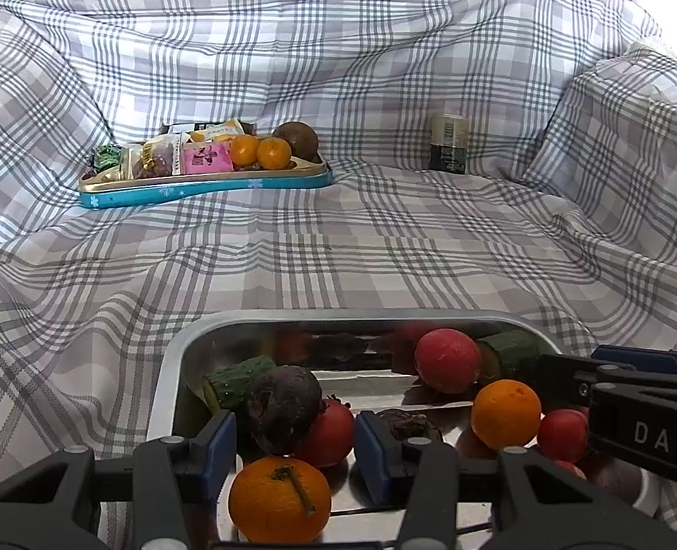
Ranking the surface at x=453, y=171 and the mandarin seen at x=280, y=499 by distance from the camera, which comes out farther? Answer: The surface at x=453, y=171
Is the steel tray seen at x=173, y=369 nearer the camera than the wrinkled dark fruit seen at x=283, y=408 is? (Y/N) Answer: N
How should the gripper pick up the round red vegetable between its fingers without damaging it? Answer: Close the fingers gently around its sides and stop as soon as it is held, so the skin isn't bruised or split.
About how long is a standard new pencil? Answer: A standard new pencil is about 19 centimetres long.
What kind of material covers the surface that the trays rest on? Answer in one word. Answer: Fabric
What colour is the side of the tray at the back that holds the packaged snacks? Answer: Turquoise blue
How much distance lies between the wrinkled dark fruit seen at x=283, y=408 and the surface at x=103, y=328, point to point? Answer: About 5.2 inches
